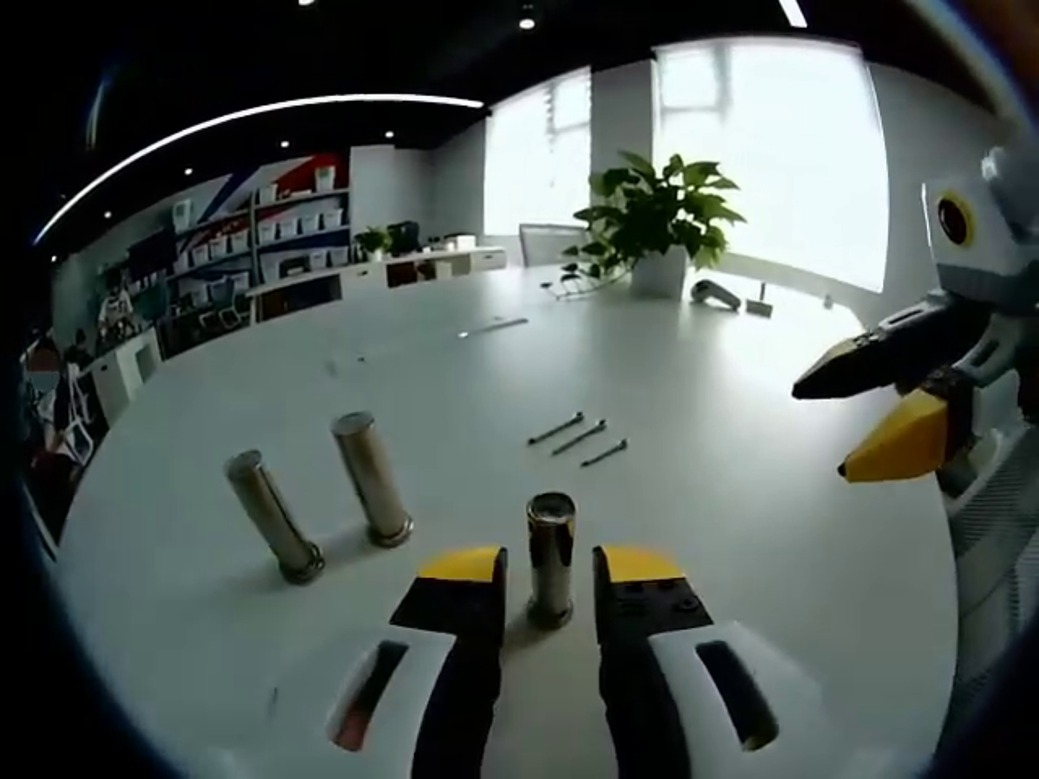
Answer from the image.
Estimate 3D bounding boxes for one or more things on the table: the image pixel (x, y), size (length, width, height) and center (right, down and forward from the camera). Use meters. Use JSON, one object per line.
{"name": "metal cylinder", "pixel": [551, 516], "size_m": [0.016, 0.011, 0.064], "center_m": [0.010, 0.063, 0.104]}

